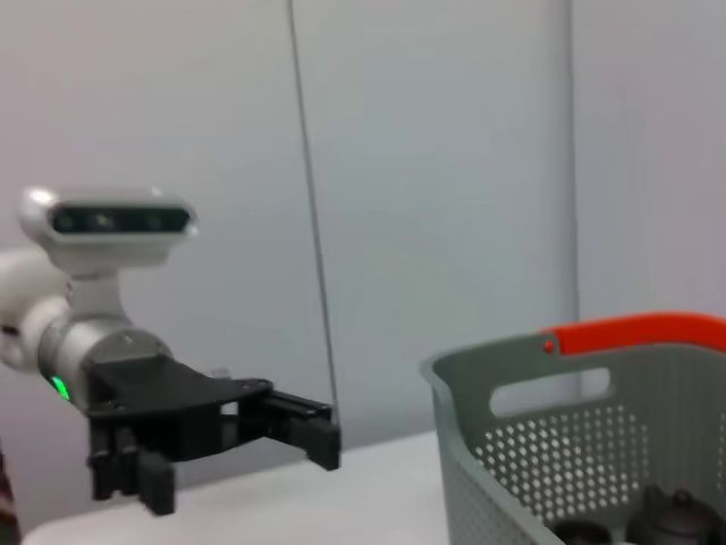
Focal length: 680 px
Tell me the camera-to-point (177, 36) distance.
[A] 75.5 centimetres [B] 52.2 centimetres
[A] 75.5 centimetres
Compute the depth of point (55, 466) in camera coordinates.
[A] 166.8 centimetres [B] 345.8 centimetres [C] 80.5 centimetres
[C] 80.5 centimetres
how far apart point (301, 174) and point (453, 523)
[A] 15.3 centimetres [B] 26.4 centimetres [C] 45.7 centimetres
[C] 45.7 centimetres
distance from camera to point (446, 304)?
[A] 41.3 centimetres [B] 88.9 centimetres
[B] 88.9 centimetres
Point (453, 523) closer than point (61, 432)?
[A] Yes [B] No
[A] Yes
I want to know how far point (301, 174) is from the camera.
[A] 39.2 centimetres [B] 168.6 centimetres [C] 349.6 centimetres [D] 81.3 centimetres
[D] 81.3 centimetres
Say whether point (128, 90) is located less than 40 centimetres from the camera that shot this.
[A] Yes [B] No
[B] No
